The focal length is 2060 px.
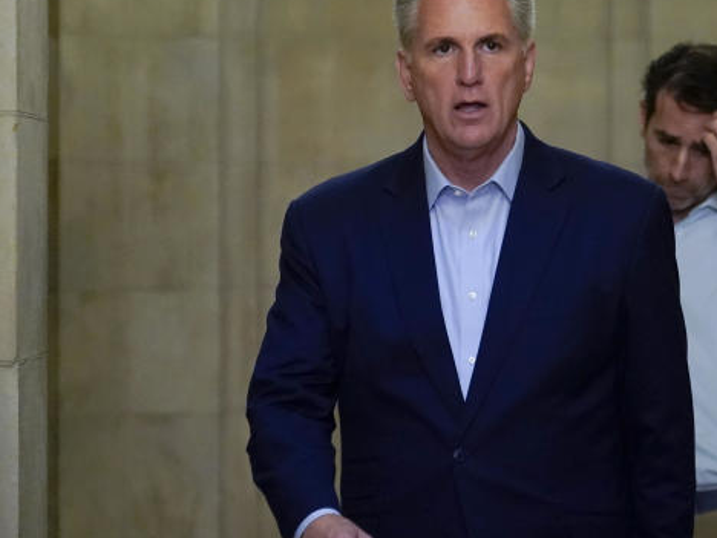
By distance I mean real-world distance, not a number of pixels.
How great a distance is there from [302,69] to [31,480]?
3.18 m

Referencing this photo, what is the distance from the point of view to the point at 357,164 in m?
6.77

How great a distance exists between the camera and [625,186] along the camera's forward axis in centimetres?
313

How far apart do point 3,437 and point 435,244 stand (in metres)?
1.01

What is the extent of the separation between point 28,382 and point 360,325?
0.96 m

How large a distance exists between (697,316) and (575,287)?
4.72 feet

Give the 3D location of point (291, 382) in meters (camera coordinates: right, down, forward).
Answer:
(-0.10, 0.17, 3.06)

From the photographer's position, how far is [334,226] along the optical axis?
3153 millimetres

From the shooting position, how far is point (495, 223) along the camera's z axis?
3.14 meters

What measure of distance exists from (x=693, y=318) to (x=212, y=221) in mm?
2635

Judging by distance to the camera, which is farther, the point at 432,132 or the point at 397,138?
the point at 397,138

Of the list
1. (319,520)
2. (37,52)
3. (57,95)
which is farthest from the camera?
(57,95)

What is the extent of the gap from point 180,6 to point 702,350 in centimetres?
283

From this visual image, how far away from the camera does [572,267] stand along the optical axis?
120 inches

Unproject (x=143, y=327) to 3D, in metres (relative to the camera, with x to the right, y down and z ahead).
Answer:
(-0.70, 0.19, 6.74)

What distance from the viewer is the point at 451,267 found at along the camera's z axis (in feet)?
10.2

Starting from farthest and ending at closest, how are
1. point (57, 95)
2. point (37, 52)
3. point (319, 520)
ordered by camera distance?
point (57, 95) > point (37, 52) > point (319, 520)

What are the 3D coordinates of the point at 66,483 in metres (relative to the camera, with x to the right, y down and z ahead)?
(-0.94, 0.70, 6.71)

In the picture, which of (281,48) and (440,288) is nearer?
(440,288)

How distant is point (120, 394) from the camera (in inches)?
265

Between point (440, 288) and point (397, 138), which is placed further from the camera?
point (397, 138)

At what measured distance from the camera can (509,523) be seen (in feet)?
9.74

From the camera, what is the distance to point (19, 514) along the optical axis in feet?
12.3
